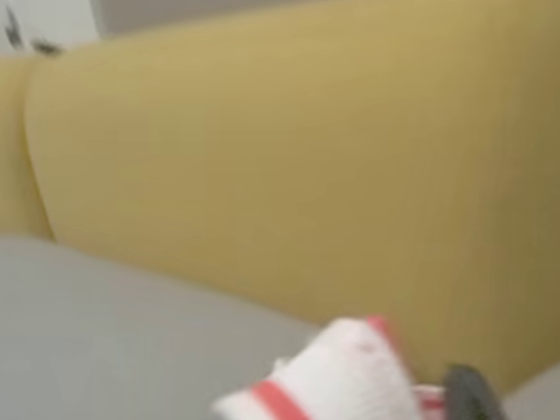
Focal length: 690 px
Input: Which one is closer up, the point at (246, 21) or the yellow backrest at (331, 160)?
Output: the yellow backrest at (331, 160)
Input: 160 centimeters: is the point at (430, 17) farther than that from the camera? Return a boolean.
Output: false
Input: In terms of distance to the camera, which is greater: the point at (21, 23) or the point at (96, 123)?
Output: the point at (21, 23)
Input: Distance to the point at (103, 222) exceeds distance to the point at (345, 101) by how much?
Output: approx. 53.7 centimeters
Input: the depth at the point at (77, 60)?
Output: approx. 132.5 centimeters
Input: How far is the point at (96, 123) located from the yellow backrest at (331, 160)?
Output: approx. 57.4 centimeters
